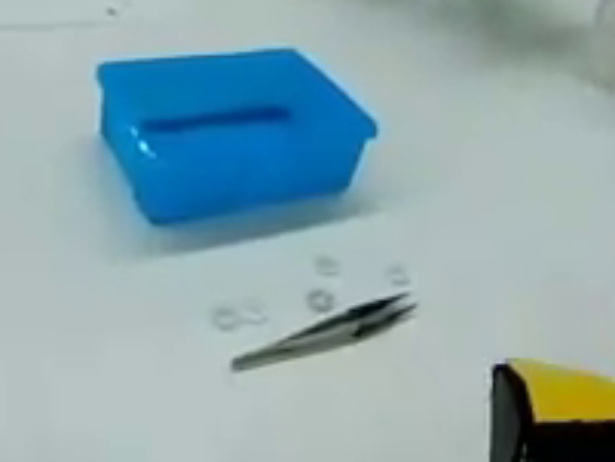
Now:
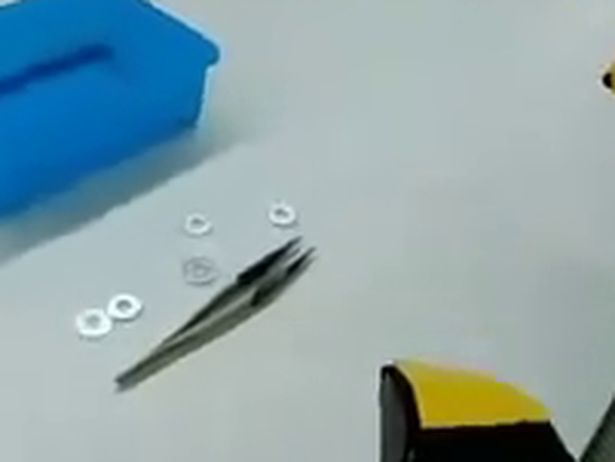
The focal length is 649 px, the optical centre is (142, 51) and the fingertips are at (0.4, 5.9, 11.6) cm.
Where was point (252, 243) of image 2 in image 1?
[368, 288]
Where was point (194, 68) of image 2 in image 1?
[354, 139]
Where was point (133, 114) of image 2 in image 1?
[296, 167]
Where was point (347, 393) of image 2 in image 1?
[432, 423]
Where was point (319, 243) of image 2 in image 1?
[421, 302]
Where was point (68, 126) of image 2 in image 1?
[245, 161]
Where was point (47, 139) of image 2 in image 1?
[226, 167]
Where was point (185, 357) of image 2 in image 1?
[290, 361]
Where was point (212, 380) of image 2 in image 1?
[317, 390]
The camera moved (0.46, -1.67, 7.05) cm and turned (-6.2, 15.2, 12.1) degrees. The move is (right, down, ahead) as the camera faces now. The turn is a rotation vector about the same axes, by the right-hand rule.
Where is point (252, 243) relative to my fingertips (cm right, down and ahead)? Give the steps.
Same point in image 1: (368, 288)
Lens distortion: too large to triangulate
Depth by eye ~ 31.3 cm
Right of the camera ~ 5.5 cm
Down from the camera ~ 9.6 cm
From the fingertips = (right, down, depth) - fingertips = (5.5, 9.6, 31.3) - (0.4, 5.9, 11.6) = (5.1, 3.7, 19.7) cm
Between the fingers? no
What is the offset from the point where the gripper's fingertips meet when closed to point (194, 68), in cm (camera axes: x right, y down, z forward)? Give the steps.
Same point in image 1: (354, 139)
Lens distortion: small
Corrected for the turn = (354, 139) rotated by (6.2, -15.2, -12.1) degrees = (181, 40)
Shift in y = 40 - 68 = -28 px
Pixels from centre = 40 - 51 = -11 px
Depth = (focal length * move down - pixels from centre * move ahead) / shift = (649 * (-1.67) - (-11) * 7.05) / (-28) = (-1083.83 - (-77.55)) / (-28) = -1006.28 / (-28) = 35.9 cm
Right of the camera = (x - centre x) * depth / focal length = (194 - 142) * 35.9 / 649 = 2.9 cm
Down from the camera = (y - centre y) * depth / focal length = (68 - 51) * 35.9 / 649 = 0.9 cm
From the fingertips = (right, down, depth) - fingertips = (2.9, 0.9, 35.9) - (0.4, 5.9, 11.6) = (2.5, -5.0, 24.3) cm
Between the fingers? no
